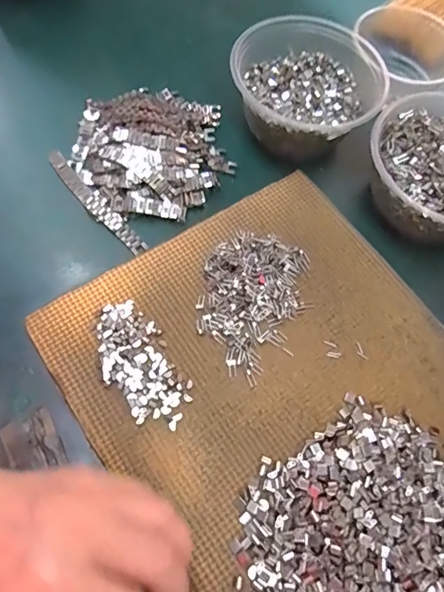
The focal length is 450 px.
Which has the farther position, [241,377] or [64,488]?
[241,377]

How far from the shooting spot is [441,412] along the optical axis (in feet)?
1.072

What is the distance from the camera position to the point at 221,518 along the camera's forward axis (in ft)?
0.919

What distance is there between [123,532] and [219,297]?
0.175 meters

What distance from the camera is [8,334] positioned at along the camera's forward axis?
1.075 ft

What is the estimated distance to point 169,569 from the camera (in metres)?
0.216

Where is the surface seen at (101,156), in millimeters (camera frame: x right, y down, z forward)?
(-103, -119, 380)

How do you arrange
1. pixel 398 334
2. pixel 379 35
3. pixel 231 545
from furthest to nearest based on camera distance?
pixel 379 35, pixel 398 334, pixel 231 545

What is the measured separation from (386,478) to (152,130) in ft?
1.060

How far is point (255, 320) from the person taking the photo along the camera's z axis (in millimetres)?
338

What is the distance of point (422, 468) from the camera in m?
0.297

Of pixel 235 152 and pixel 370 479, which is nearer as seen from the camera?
pixel 370 479

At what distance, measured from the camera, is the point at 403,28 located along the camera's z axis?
0.476 metres

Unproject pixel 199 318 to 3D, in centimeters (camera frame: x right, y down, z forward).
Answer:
(-1.7, 1.7, 33.6)

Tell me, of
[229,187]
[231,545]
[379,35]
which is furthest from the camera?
[379,35]

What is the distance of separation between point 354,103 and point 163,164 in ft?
0.615

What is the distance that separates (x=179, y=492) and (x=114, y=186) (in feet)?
0.812

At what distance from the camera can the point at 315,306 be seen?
0.350 m

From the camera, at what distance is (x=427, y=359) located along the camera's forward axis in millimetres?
342

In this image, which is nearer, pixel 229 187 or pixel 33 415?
pixel 33 415

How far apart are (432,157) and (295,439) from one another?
0.808 feet

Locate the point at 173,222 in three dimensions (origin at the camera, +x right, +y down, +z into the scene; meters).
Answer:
(-0.041, -0.063, 0.380)

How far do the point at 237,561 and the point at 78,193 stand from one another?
30.2cm
